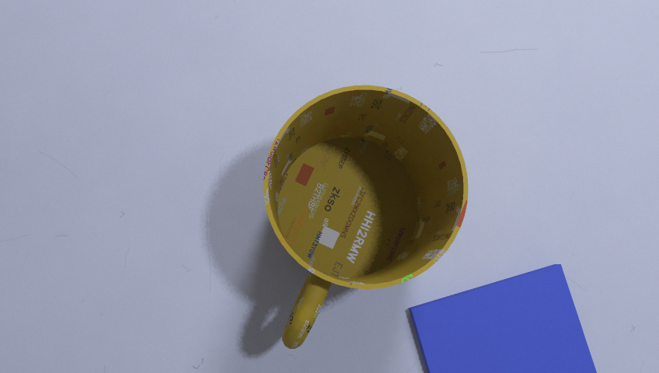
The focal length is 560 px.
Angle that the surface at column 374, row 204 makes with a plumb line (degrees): 90 deg
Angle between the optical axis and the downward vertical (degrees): 8 deg
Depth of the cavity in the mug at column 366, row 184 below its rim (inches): 4in
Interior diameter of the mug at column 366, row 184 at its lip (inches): 3in
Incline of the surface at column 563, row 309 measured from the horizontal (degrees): 0 deg
